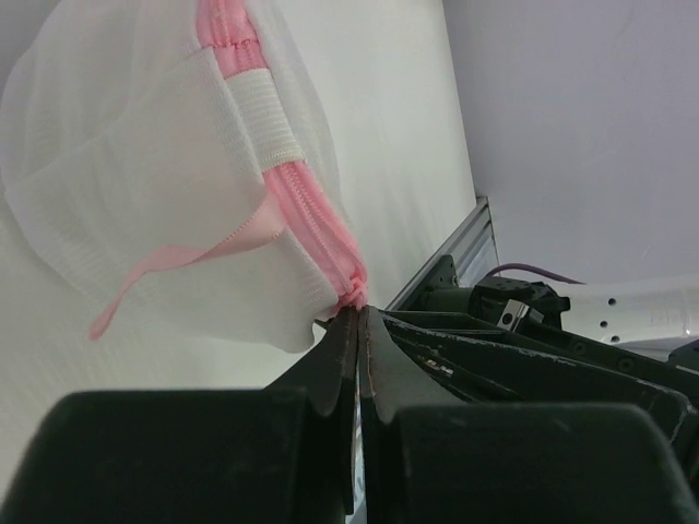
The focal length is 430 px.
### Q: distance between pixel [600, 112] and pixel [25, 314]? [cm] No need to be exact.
about 68 centimeters

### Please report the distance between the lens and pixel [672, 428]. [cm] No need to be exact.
about 12 centimeters

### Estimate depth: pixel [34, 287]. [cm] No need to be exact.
about 18 centimeters

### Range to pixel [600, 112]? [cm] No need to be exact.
about 59 centimeters

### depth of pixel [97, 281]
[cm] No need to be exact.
about 19 centimeters

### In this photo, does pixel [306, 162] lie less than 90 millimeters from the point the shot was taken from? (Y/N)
N

